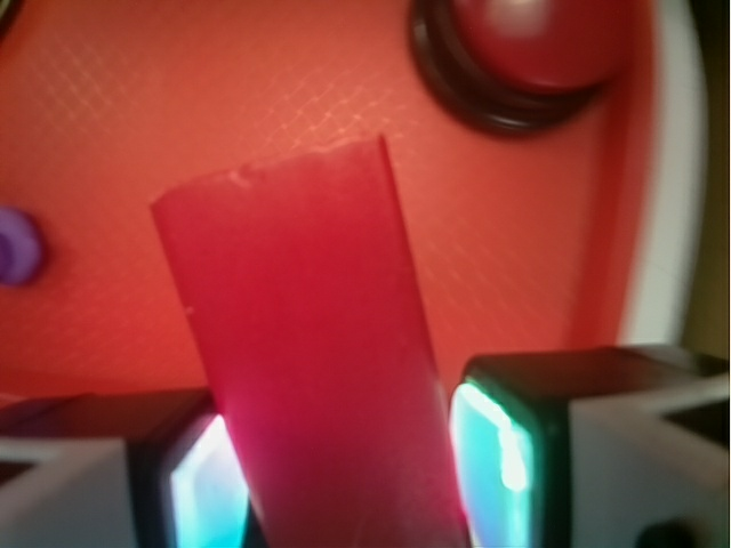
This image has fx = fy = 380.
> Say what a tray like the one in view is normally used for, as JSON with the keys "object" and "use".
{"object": "tray", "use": "holding or carrying items"}
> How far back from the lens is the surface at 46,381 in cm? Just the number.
16.7
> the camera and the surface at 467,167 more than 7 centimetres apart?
yes
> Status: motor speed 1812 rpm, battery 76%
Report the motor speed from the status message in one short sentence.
The motor speed is 1812 rpm.
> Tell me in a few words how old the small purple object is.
Can't tell from the photo
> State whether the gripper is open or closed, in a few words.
Partly open, around a red block
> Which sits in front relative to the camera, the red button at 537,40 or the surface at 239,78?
red button at 537,40
